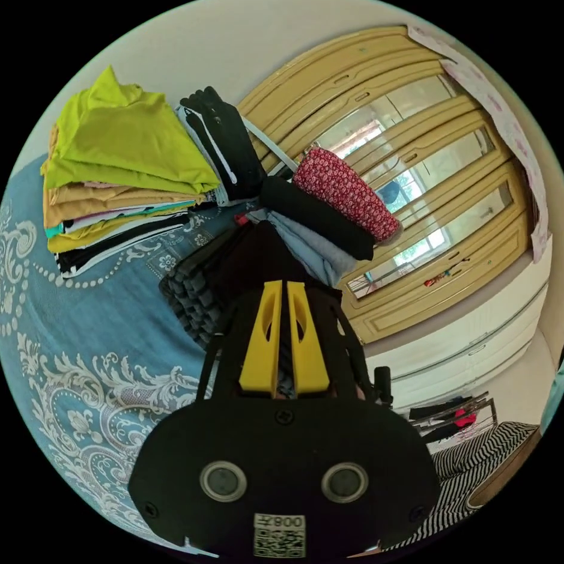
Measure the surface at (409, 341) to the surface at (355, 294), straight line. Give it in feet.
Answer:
2.4 ft
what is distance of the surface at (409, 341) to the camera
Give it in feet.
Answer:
4.0 ft
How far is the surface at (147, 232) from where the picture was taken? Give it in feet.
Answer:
1.1 ft
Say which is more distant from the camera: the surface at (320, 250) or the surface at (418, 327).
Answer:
the surface at (418, 327)
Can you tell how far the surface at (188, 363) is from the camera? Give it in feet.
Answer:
0.9 ft
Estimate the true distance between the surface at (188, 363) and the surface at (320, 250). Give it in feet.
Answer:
1.8 ft
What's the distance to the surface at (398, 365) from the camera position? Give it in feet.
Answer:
4.7 ft
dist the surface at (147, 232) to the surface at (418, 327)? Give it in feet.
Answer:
6.2 ft
